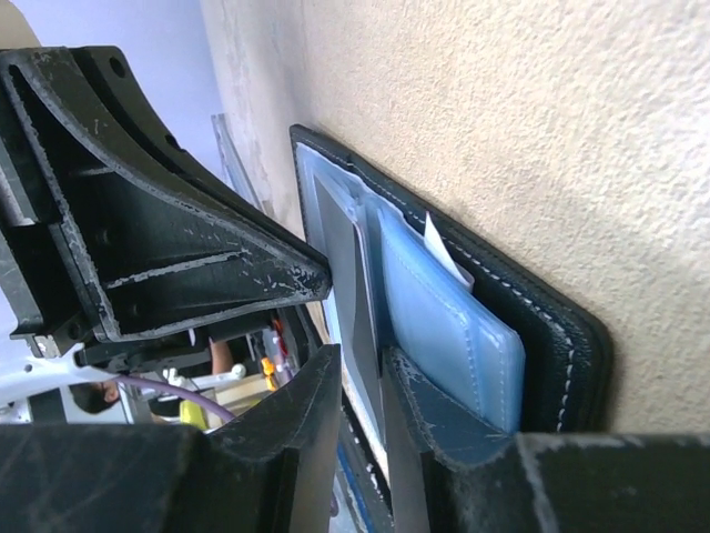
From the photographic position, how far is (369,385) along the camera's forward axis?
16.3 cm

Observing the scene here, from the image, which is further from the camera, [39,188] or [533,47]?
[39,188]

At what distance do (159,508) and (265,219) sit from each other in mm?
158

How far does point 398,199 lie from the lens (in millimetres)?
117

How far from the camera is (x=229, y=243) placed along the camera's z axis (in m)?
0.18

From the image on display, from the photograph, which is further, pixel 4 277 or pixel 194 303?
pixel 194 303

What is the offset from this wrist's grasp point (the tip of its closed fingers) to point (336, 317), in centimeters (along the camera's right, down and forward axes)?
(-0.9, -0.8, 4.5)

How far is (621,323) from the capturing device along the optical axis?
62mm

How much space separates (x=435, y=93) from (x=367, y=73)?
3.5 centimetres

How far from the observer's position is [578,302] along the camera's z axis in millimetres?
69

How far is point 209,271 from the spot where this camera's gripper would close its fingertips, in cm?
7.0

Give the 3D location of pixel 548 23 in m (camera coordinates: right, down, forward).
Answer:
(0.025, -0.031, 0.061)

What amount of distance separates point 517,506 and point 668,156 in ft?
0.13

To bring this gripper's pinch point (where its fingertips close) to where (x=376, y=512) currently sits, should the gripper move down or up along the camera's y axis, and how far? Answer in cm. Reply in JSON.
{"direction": "down", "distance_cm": 11.0}

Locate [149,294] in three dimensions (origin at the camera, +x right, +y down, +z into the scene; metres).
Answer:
(-0.078, 0.011, 0.184)

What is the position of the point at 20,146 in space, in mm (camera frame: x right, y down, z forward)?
(-101, -36, 147)

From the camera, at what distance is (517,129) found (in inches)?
2.85

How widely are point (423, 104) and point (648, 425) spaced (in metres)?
0.07

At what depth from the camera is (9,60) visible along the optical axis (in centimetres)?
13.9

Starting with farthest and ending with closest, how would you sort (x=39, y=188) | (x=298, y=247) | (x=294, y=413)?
1. (x=298, y=247)
2. (x=39, y=188)
3. (x=294, y=413)

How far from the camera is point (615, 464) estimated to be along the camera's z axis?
0.102 ft

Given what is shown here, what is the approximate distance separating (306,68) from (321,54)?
21 millimetres

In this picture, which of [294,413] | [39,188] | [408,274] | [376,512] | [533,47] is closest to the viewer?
[533,47]

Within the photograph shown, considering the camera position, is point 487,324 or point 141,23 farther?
point 141,23

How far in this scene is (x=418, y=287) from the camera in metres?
0.11

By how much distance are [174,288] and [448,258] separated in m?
0.12

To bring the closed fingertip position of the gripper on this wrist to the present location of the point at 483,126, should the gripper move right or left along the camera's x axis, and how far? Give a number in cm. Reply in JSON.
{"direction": "right", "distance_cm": 2.0}
